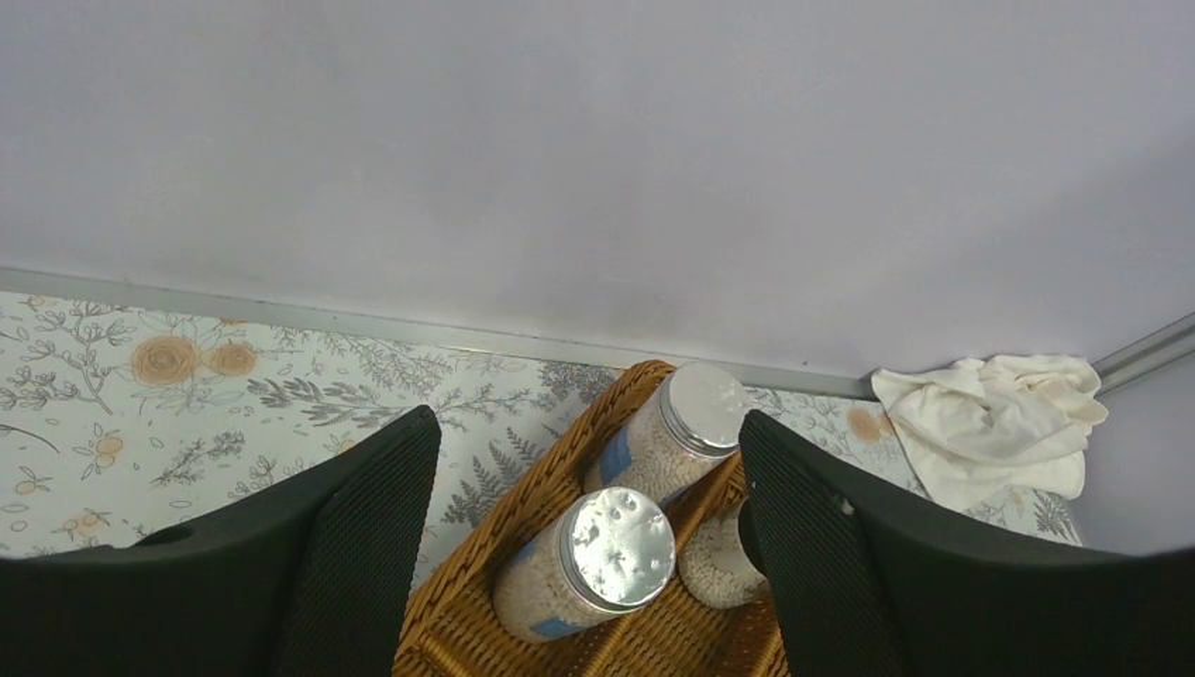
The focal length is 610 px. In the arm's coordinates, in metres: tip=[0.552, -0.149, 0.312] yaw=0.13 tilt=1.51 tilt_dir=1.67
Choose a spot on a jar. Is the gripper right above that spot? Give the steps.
Jar: at (586, 574)
Spot straight below the gripper: (421, 640)
Error right in the picture ≈ 0.052 m
Error up in the picture ≈ 0.005 m
Picture right, in the arm's axes = (cos(yaw), sin(yaw)) = (cos(0.13), sin(0.13)) = (0.992, 0.130)
Picture up, in the arm's axes = (-sin(yaw), cos(yaw)) = (-0.130, 0.992)
Move = error right × picture right + error up × picture up = 0.052 × (0.992, 0.130) + 0.005 × (-0.130, 0.992) = (0.051, 0.012) m
New position = tip + move = (0.552, -0.149) + (0.051, 0.012) = (0.603, -0.137) m
Length of the move = √(0.051² + 0.012²) = 0.052 m
Lined up (within 0.02 m)? 0.052 ≥ 0.02, so no
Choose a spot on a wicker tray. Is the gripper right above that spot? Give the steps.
Wicker tray: at (682, 638)
Spot straight below the gripper: (421, 640)
Error right in the picture ≈ 0.180 m
Error up in the picture ≈ 0.013 m
Picture right, in the arm's axes = (cos(yaw), sin(yaw)) = (cos(0.13), sin(0.13)) = (0.992, 0.130)
Picture up, in the arm's axes = (-sin(yaw), cos(yaw)) = (-0.130, 0.992)
Move = error right × picture right + error up × picture up = 0.180 × (0.992, 0.130) + 0.013 × (-0.130, 0.992) = (0.177, 0.036) m
New position = tip + move = (0.552, -0.149) + (0.177, 0.036) = (0.729, -0.113) m
Length of the move = √(0.177² + 0.036²) = 0.181 m
Lined up (within 0.02 m)? 0.181 ≥ 0.02, so no
